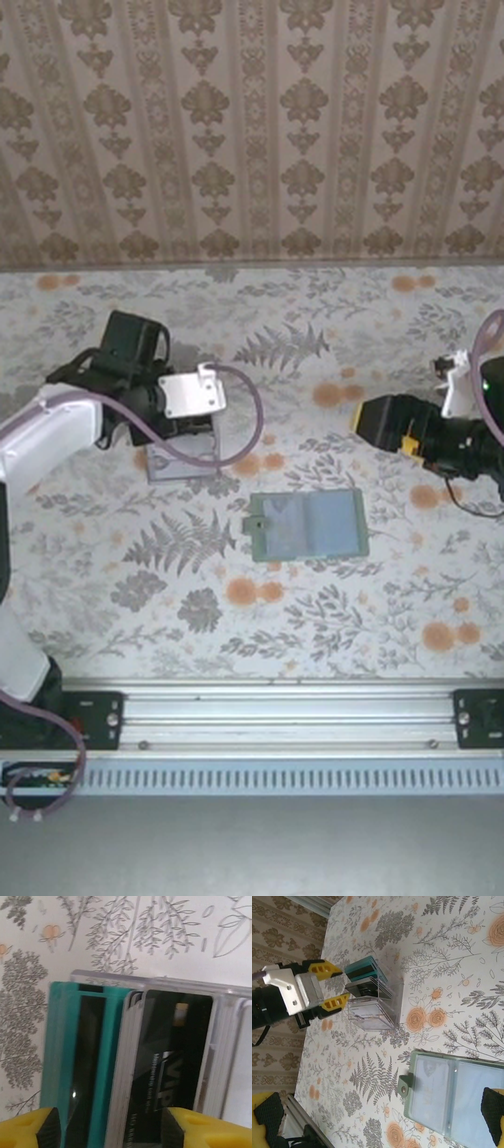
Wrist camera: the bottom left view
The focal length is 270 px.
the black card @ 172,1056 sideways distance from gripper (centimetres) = right 3
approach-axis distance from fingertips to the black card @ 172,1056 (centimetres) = 3
